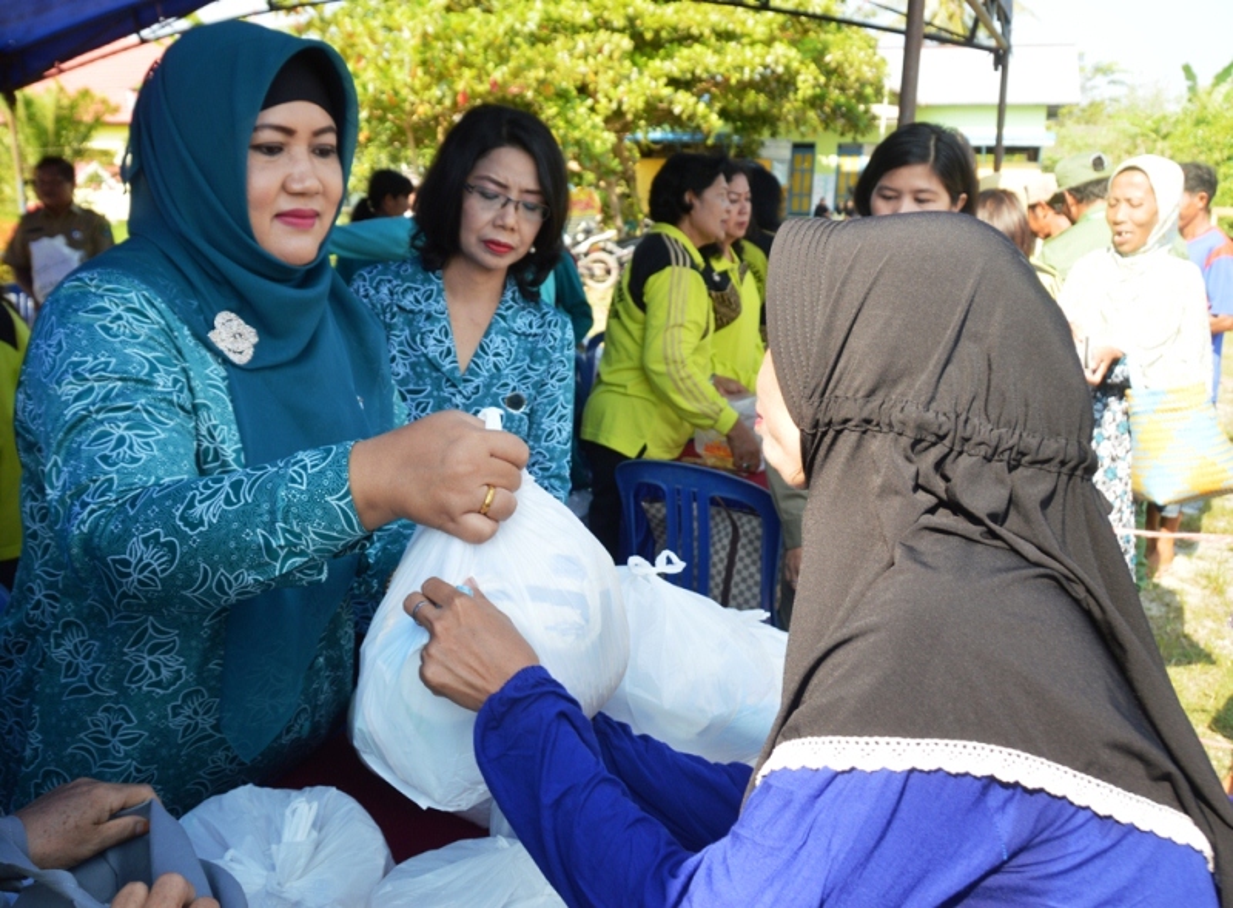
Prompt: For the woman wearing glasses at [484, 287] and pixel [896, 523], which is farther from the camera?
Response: woman wearing glasses at [484, 287]

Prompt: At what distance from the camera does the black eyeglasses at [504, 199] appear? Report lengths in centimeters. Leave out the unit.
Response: 237

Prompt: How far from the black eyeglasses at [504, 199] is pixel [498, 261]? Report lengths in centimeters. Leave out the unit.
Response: 10

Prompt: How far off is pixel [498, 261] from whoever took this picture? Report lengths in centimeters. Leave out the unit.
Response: 234

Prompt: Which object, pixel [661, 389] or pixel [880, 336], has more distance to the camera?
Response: pixel [661, 389]

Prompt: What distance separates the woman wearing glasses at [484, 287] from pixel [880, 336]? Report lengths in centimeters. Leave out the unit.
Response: 104

